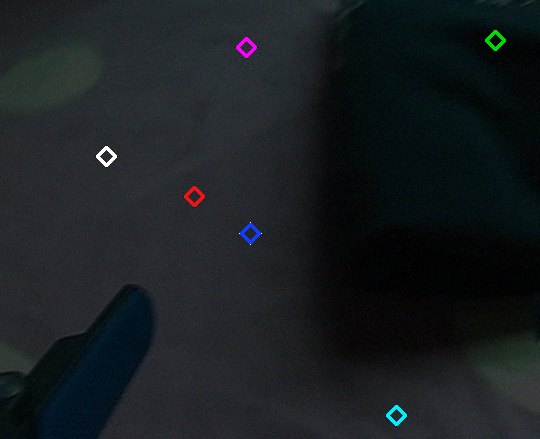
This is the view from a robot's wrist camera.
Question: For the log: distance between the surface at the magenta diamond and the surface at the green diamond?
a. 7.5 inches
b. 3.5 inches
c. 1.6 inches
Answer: a

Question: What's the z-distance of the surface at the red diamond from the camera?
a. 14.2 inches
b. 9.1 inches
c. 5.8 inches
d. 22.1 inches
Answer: b

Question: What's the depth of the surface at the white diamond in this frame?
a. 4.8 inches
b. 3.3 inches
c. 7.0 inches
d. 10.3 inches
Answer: d

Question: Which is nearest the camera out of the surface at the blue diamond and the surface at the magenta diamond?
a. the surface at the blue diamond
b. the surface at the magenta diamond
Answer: a

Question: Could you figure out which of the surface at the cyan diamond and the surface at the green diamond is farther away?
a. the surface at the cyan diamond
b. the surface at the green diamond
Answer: b

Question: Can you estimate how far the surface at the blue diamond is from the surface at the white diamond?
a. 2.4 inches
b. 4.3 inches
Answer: b

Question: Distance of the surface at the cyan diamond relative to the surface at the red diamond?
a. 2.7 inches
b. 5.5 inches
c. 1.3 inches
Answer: b

